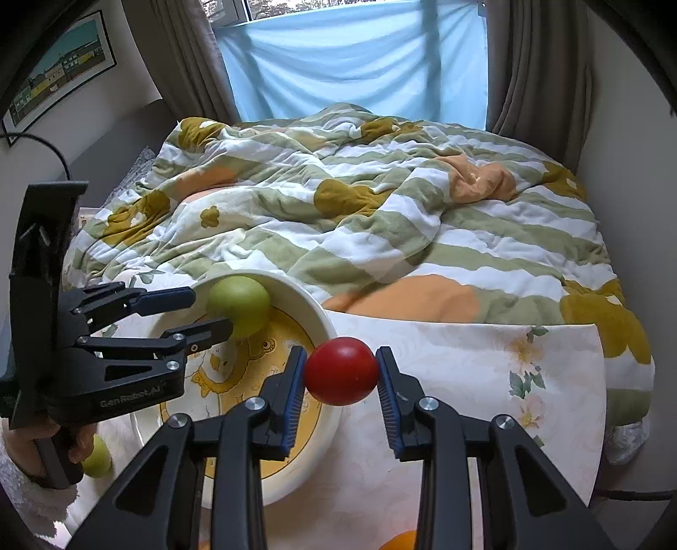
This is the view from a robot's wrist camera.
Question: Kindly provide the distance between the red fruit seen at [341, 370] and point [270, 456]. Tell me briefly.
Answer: That's roughly 4.7 centimeters.

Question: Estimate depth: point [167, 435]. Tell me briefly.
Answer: Around 5.5 centimeters.

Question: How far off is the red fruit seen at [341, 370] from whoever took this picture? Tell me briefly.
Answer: The camera is 10.2 centimeters from the red fruit seen at [341, 370].

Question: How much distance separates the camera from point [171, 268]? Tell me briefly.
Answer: About 59.2 centimeters.

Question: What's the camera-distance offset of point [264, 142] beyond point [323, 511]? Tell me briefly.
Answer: 57.6 centimeters more distance.

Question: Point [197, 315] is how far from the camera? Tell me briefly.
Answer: Depth: 23.0 centimeters.

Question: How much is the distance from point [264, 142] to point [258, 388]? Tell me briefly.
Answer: Approximately 77.3 centimeters.

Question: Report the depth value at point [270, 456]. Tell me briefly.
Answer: The depth is 6.4 centimeters.

